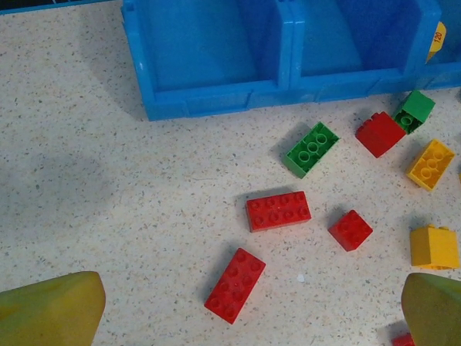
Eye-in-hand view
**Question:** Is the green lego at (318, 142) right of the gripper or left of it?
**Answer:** Right.

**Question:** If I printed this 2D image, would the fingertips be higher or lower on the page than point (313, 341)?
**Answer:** Higher.

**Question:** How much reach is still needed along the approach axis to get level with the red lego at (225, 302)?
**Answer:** About 128 millimetres.

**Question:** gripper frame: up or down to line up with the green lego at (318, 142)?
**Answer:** Down.

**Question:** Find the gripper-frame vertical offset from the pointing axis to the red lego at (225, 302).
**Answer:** Down: 156 millimetres.

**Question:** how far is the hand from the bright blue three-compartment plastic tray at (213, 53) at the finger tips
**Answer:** About 364 millimetres.

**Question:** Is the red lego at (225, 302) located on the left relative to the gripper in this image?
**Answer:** Yep.

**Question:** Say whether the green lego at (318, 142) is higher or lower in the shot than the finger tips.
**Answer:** Higher.

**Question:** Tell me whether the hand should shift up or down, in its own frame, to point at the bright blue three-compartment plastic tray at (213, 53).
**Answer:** Up.

